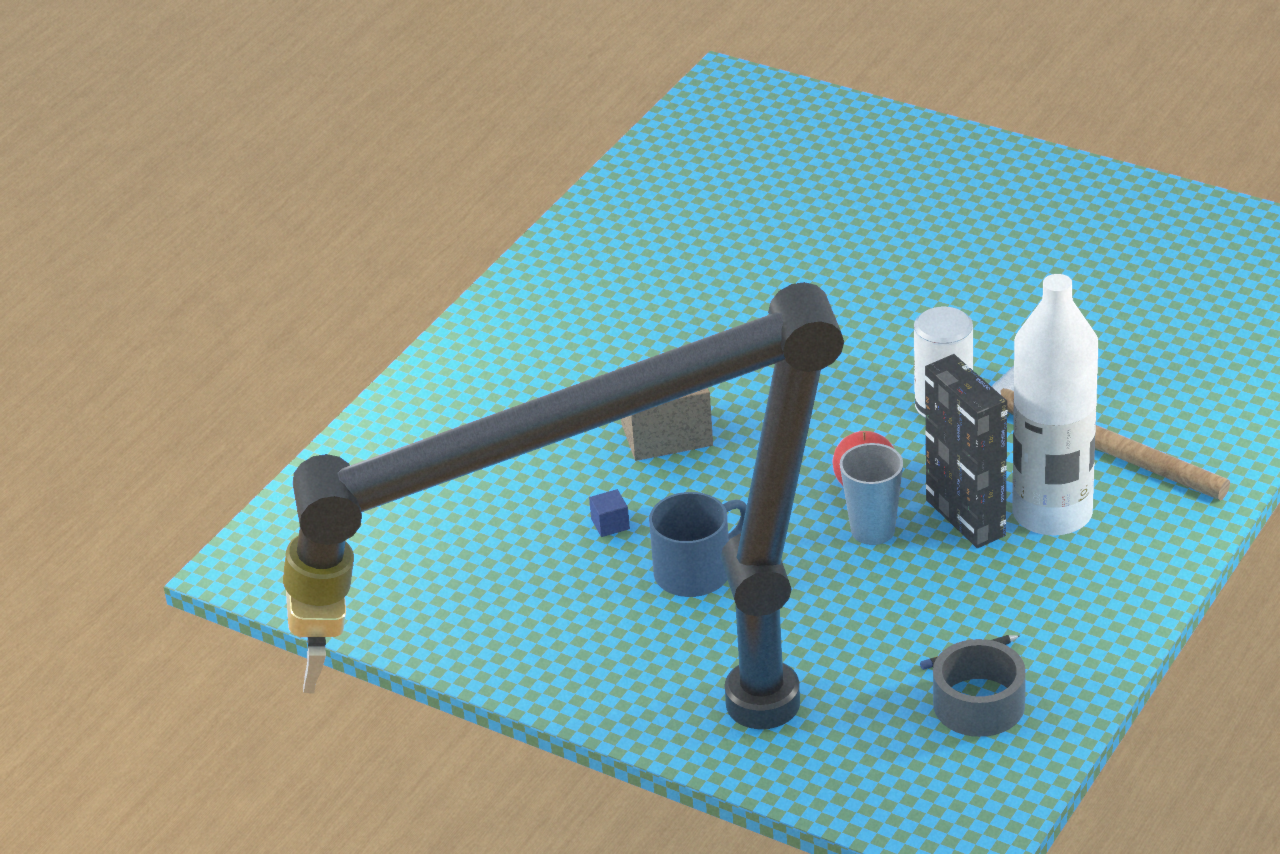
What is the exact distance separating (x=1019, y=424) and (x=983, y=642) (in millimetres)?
264

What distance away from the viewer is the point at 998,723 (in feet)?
10.712

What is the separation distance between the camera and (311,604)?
10.077 feet

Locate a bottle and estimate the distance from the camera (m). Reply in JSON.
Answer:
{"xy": [1054, 414], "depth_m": 3.399}

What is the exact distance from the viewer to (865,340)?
379.5 centimetres

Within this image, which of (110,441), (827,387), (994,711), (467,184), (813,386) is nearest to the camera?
(813,386)

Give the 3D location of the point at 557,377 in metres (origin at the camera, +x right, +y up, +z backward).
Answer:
(-0.097, 0.058, -3.778)

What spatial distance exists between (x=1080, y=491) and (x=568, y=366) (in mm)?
660

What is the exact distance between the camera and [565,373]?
3.783 meters

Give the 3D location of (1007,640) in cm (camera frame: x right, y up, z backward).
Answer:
(38.6, -22.4, -337.0)

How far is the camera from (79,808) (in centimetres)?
457.1

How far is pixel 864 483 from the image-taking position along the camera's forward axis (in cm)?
344.5

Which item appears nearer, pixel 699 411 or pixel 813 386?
pixel 813 386

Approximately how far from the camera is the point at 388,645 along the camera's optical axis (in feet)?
11.272

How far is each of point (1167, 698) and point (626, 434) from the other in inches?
49.78

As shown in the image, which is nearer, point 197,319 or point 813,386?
point 813,386

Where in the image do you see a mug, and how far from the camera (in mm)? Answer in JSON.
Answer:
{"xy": [691, 542], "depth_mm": 3416}

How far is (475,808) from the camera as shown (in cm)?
452.1

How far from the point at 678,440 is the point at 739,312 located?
0.270 meters
